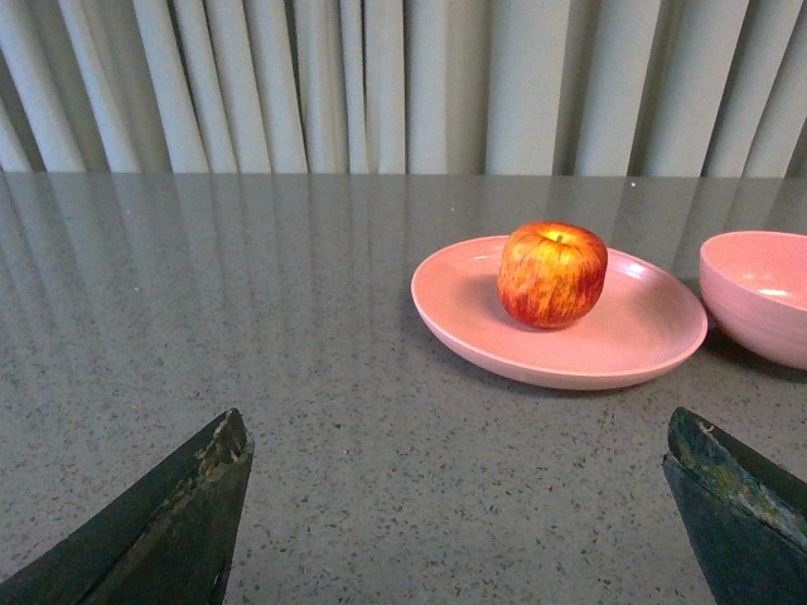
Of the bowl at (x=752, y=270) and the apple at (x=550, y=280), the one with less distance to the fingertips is the apple.
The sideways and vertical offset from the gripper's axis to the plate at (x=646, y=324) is 0.16 m to the right and 0.11 m down.
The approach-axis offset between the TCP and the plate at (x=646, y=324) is 0.22 m.
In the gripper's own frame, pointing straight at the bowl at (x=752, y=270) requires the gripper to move down.
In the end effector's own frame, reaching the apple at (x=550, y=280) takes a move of 0.08 m to the right, 0.07 m down and 0.20 m forward.
